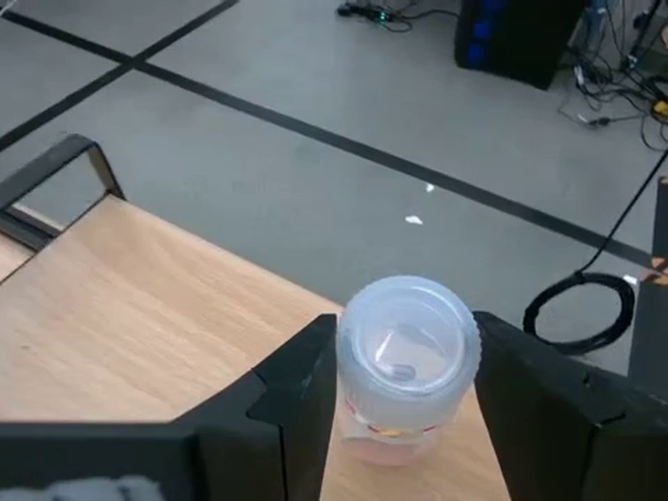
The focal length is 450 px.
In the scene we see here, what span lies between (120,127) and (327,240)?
953 mm

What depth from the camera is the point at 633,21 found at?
2266mm

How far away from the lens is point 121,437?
0.118ft

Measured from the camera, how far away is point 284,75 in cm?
199.3

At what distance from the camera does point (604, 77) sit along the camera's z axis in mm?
2020

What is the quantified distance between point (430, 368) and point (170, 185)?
161.9cm

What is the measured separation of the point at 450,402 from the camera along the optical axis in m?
0.093

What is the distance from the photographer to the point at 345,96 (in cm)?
191.5

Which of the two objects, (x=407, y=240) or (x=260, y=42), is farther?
(x=260, y=42)

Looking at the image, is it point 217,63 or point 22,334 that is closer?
point 22,334

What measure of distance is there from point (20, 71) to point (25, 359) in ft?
7.561

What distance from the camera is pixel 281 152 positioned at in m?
1.697

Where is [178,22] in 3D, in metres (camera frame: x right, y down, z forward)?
(-0.754, -1.112, 2.240)

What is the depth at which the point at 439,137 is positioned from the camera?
5.819ft

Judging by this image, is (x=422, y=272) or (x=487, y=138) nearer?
(x=422, y=272)

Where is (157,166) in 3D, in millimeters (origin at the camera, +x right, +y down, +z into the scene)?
(-623, -299, 1639)

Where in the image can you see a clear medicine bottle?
[407,365]

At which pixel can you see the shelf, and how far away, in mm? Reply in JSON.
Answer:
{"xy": [120, 320], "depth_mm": 170}

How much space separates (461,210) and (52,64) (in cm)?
183.3
